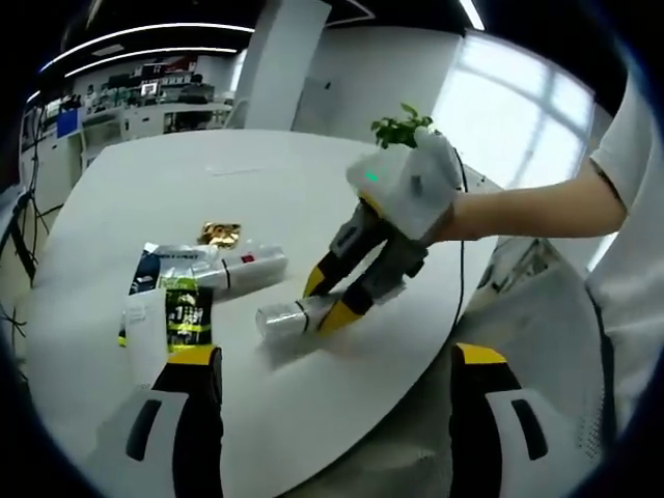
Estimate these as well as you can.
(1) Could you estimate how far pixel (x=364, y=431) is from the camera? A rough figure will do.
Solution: 16 cm.
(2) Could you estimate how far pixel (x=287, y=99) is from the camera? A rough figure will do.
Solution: 243 cm.
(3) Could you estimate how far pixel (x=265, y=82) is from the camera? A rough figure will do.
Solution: 205 cm.
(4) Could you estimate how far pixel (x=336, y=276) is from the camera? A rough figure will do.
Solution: 23 cm.
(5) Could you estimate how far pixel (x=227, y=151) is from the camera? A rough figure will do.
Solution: 62 cm.
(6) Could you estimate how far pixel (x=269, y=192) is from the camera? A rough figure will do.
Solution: 47 cm.
